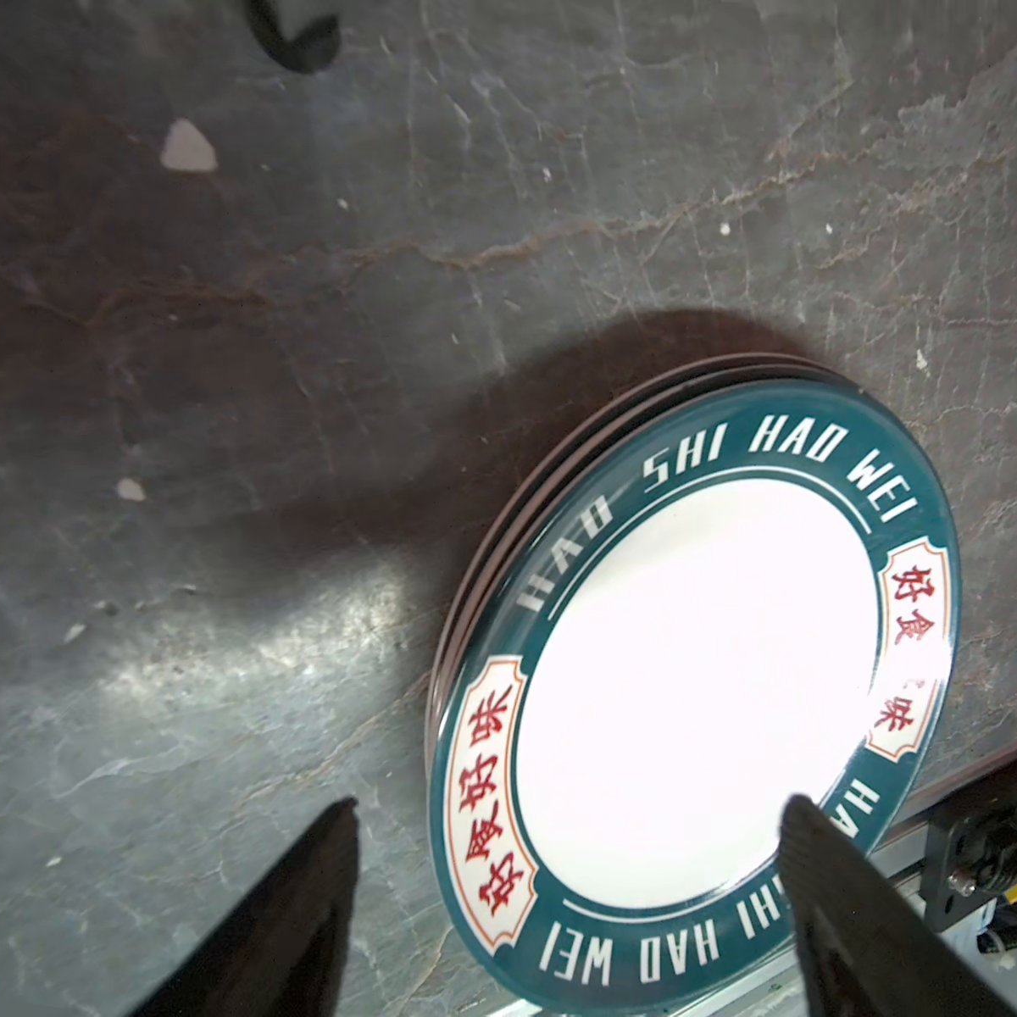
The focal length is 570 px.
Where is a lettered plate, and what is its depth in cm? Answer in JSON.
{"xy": [708, 637], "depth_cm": 17.9}
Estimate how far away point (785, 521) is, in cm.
17.2
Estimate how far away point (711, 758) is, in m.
0.19
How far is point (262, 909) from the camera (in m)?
0.07
